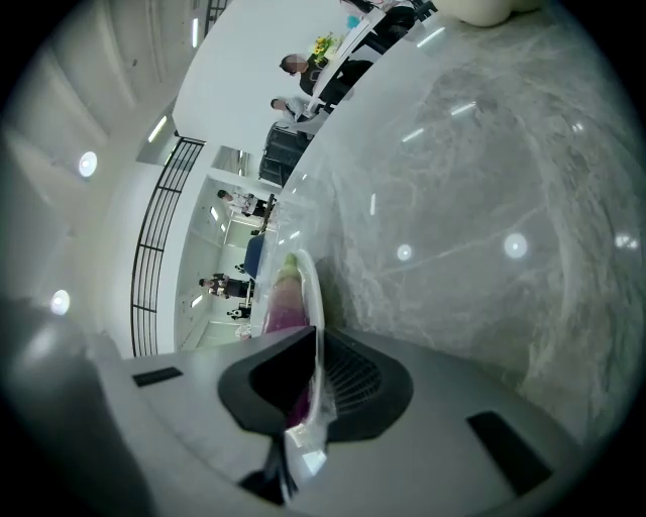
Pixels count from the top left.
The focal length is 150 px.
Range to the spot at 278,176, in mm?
3192mm.
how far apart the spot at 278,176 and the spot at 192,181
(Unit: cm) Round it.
217cm.
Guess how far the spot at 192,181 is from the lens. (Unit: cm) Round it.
283cm.
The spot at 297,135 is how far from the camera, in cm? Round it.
219cm.
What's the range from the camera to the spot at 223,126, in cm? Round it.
247cm.
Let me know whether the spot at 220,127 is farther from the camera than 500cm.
No.
